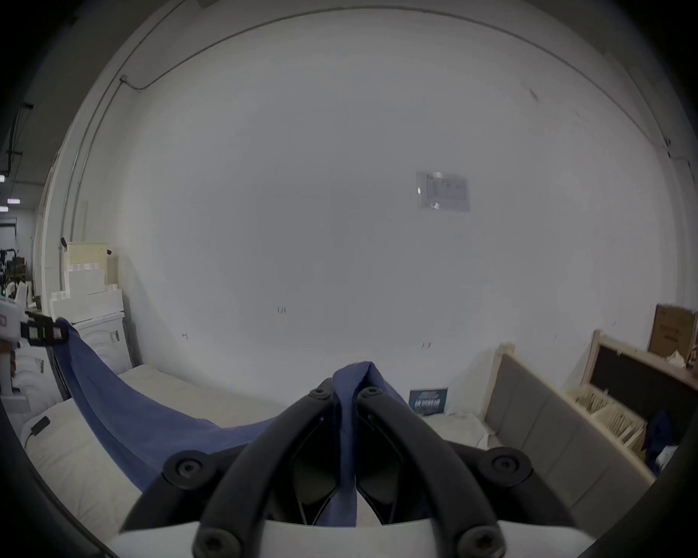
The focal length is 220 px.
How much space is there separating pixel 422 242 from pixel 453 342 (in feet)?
1.424

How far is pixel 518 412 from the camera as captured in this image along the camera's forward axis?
481 millimetres

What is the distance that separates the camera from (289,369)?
0.895 metres

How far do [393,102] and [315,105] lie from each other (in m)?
0.364

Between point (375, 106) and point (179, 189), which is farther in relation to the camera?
point (179, 189)

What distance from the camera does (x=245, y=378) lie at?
924 mm

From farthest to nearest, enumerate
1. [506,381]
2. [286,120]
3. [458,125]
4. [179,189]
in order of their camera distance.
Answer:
1. [179,189]
2. [286,120]
3. [458,125]
4. [506,381]

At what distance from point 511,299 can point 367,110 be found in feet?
3.452

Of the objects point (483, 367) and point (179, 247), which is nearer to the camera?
point (483, 367)

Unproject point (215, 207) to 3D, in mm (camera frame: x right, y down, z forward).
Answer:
(-649, -351, 902)

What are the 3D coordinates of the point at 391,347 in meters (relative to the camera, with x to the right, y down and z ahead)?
(0.174, 0.275, 0.842)

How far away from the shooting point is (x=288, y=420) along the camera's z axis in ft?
0.215

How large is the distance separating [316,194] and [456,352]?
0.873m

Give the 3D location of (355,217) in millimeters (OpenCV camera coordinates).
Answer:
(27, -239, 831)

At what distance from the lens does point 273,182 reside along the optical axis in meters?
0.861

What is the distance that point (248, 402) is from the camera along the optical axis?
862 millimetres

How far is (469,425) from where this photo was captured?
65.6cm

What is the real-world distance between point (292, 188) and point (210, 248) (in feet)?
1.624

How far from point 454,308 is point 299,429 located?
867 millimetres

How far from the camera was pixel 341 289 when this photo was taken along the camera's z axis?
2.796 ft

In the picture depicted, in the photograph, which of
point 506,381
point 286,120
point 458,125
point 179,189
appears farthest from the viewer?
point 179,189

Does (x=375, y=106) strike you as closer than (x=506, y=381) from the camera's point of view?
No

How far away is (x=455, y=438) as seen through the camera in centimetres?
59.9
